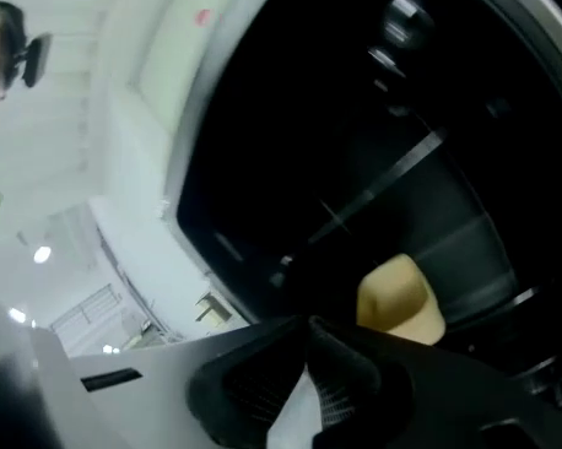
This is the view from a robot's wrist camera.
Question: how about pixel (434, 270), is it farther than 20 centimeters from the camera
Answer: yes

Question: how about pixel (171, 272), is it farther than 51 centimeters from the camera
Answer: yes

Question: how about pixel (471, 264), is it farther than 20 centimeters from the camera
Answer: yes

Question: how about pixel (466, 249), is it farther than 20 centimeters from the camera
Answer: yes

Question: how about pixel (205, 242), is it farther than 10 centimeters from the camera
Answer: yes

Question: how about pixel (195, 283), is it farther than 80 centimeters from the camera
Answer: yes

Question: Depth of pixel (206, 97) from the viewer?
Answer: 12.2 centimeters

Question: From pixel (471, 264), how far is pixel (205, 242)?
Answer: 50.6 centimeters

